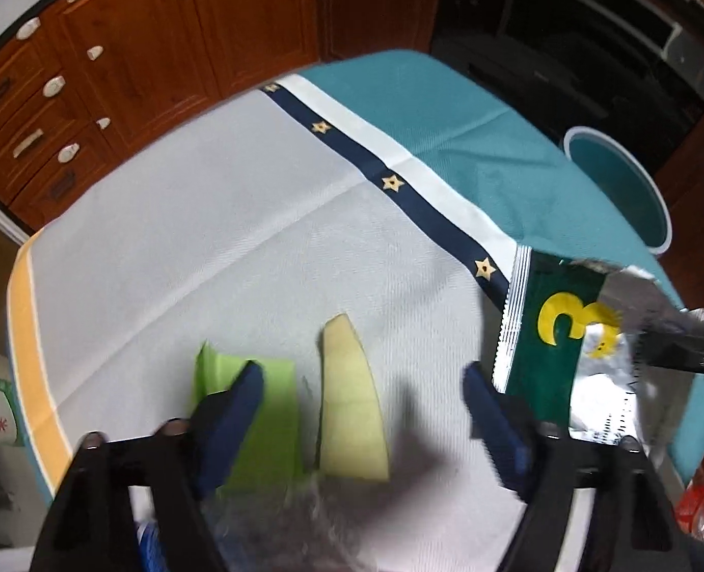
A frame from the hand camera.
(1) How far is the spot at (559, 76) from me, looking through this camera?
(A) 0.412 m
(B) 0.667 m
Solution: A
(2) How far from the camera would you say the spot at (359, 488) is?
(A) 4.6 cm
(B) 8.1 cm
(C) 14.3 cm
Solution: C
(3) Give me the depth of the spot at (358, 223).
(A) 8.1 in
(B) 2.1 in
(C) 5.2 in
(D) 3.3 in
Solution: A
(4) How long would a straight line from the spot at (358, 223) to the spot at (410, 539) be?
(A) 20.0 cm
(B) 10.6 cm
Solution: A
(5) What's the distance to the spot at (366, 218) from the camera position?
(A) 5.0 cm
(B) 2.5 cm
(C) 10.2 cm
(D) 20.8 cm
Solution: D
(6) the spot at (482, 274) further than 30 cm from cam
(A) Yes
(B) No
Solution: B
